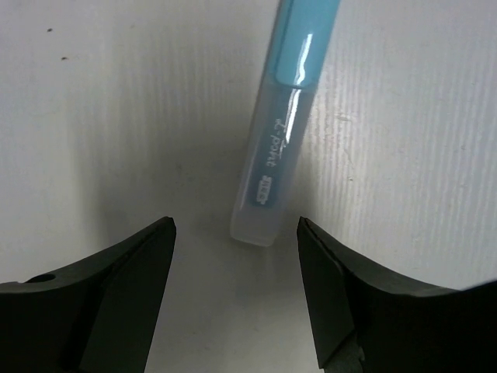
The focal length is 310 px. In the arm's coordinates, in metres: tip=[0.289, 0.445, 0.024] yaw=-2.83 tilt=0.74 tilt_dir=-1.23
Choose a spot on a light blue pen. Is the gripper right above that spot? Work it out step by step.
Light blue pen: pixel (304, 22)
Going straight down, the gripper lands at: (236, 223)
Error right in the image ≈ 0.028 m
Error up in the image ≈ 0.088 m
Image right, in the arm's axes = (cos(yaw), sin(yaw)) = (cos(-2.83), sin(-2.83)) = (-0.952, -0.307)
Image up, in the arm's axes = (-sin(yaw), cos(yaw)) = (0.307, -0.952)
Move = error right × image right + error up × image up = 0.028 × (-0.952, -0.307) + 0.088 × (0.307, -0.952) = (0.000, -0.092) m
New position = tip + move = (0.289, 0.445) + (0.000, -0.092) = (0.289, 0.353) m
Distance to move = √(0.000² + (-0.092)²) = 0.092 m
Lined up (within 0.02 m)? 0.092 ≥ 0.02, so no
